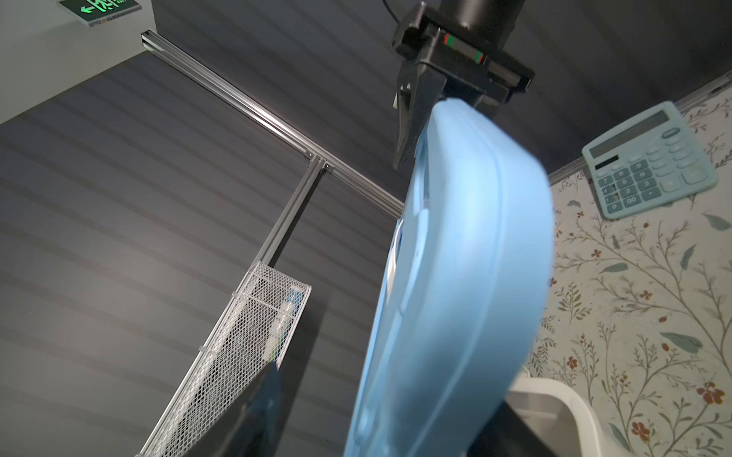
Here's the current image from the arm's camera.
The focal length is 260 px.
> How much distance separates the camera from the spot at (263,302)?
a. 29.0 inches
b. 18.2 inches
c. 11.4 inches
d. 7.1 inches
b.
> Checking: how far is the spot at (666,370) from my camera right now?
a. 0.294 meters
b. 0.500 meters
a.
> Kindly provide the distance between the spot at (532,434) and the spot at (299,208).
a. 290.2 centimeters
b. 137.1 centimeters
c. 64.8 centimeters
c.
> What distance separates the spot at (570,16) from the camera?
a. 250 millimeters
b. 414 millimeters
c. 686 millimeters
b.
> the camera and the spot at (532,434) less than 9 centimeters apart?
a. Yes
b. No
a.
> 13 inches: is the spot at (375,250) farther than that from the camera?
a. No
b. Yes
b.
